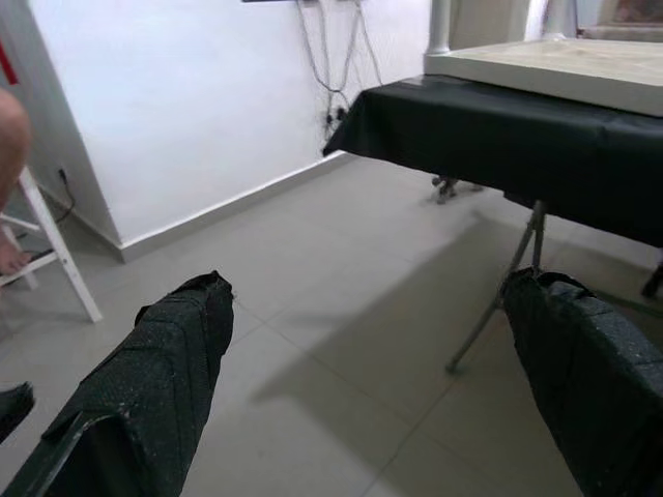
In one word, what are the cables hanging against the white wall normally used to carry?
Electricity
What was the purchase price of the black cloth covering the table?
The price of the black cloth cannot be determined from the photo.
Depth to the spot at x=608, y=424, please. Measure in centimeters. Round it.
about 7 cm
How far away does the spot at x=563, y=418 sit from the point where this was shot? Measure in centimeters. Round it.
about 8 cm
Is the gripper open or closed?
It is open.
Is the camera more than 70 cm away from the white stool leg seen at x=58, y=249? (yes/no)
yes
